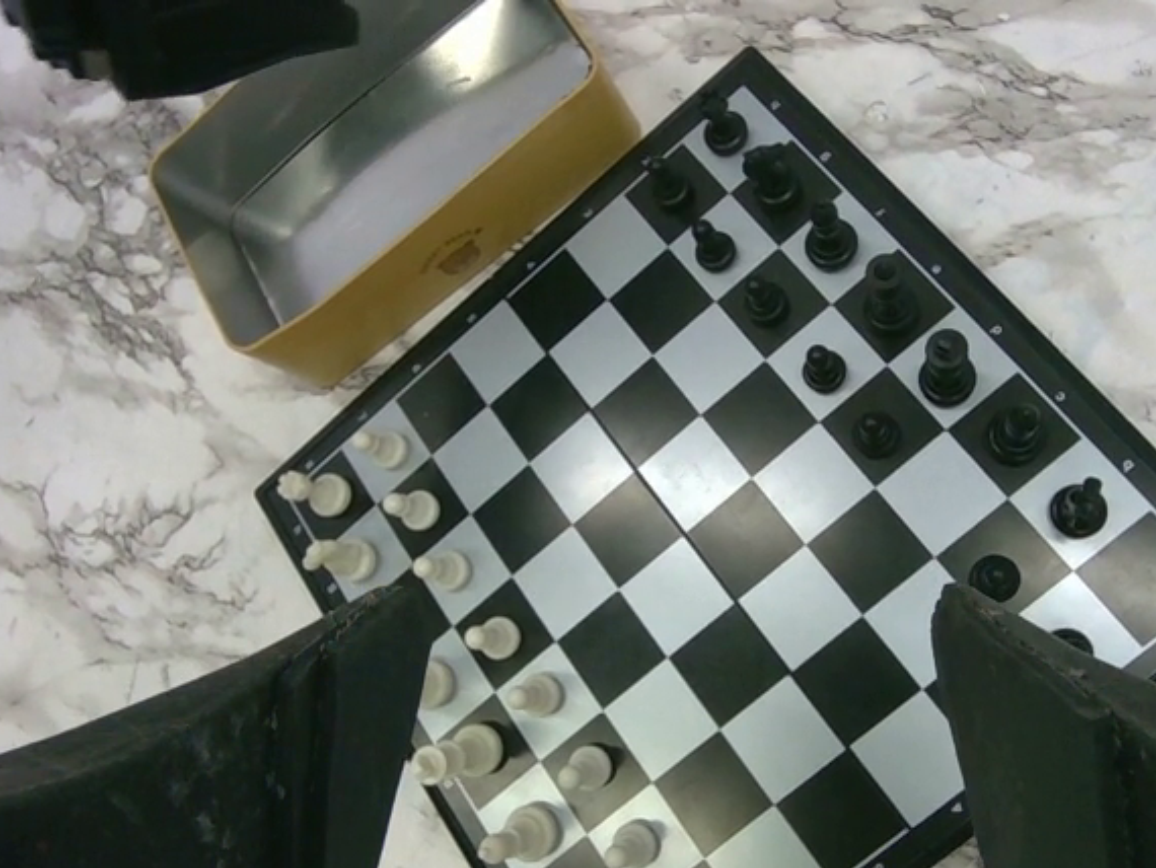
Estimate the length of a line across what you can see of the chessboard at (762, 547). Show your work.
True size ≈ 28.3 cm
Endpoints: (450, 827), (1021, 316)
Apparent size = √((1021 - 450)² + (827 - 316)²) = 766 px
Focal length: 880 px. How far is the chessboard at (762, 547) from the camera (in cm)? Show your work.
Distance from the camera = focal length · true size / apparent size = 880 · 28.3 / 766 = 32.5 cm
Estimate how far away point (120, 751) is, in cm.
7.8
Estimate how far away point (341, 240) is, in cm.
41.1
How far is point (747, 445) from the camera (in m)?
0.33
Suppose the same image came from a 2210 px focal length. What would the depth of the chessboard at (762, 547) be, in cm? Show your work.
Distance from the camera = focal length · true size / apparent size = 2210 · 28.3 / 766 = 81.6 cm
